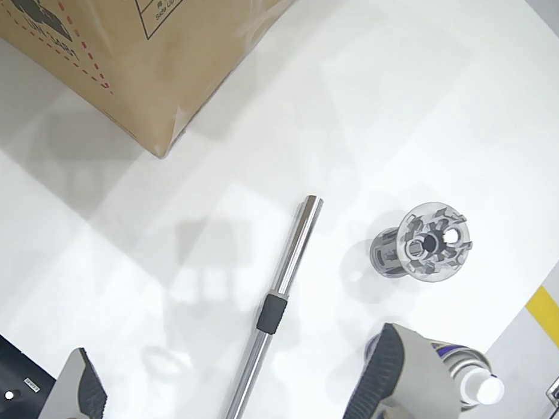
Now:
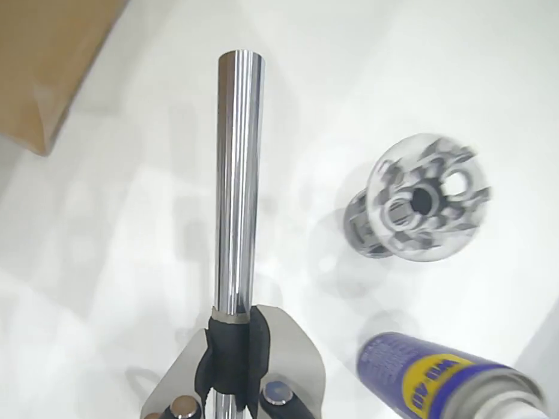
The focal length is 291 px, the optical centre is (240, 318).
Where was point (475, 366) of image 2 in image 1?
[453, 347]
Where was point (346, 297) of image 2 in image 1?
[364, 302]
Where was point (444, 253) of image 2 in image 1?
[438, 278]
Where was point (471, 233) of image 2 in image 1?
[456, 268]
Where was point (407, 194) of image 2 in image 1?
[422, 238]
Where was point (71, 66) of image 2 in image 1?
[200, 100]
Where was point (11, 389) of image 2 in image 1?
[93, 336]
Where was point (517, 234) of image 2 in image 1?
[485, 276]
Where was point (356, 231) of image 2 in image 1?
[380, 256]
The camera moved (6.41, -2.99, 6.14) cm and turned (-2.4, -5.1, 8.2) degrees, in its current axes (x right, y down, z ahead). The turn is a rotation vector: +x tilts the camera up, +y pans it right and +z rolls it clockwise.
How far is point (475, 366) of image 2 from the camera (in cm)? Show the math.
Match in image 1: (453, 347)
Lens distortion: too large to triangulate
Estimated depth ~ 11.6 cm
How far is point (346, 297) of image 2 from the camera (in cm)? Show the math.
Match in image 1: (364, 302)
Lens distortion: small
Corrected for the turn = (364, 302) rotated by (2.4, 5.1, -8.2) degrees = (392, 269)
Parallax in x = 392 - 346 = 46 px
Pixels from centre = 392 - 240 = 152 px
Depth = (focal length * move right - pixels from centre * move ahead) / parallax = (291 * 6.41 - 152 * 6.14) / 46 = (1865.31 - 933.28) / 46 = 932.03 / 46 = 20.3 cm
